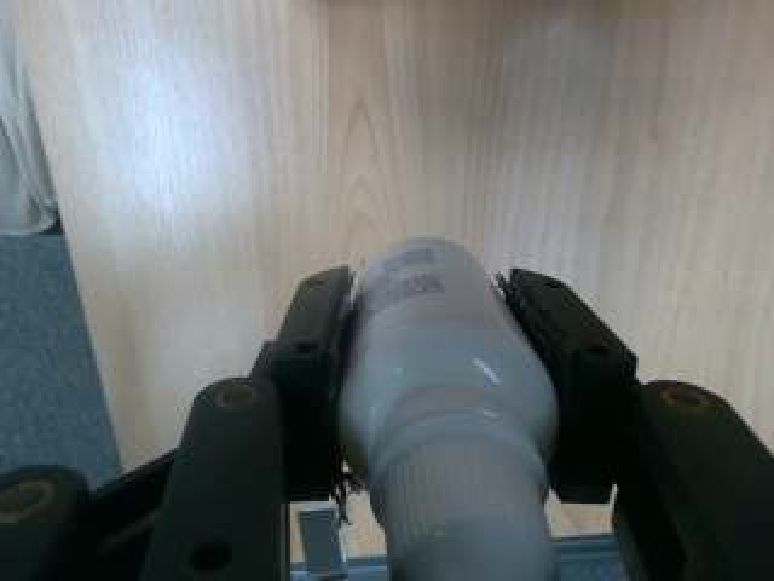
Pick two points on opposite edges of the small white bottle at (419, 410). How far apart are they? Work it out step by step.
Real size ≈ 3.0 cm
Endpoints: (339, 410), (555, 410)
Size in pixels = 555 - 339 = 216 px
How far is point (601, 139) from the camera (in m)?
0.227
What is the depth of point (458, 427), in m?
0.063
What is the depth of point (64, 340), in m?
0.834
